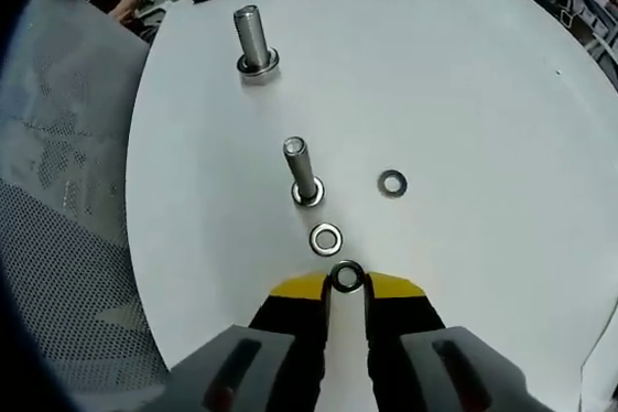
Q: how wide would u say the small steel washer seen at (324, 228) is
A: Roughly 2 centimeters.
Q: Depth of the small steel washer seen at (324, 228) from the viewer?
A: Roughly 14 centimeters.
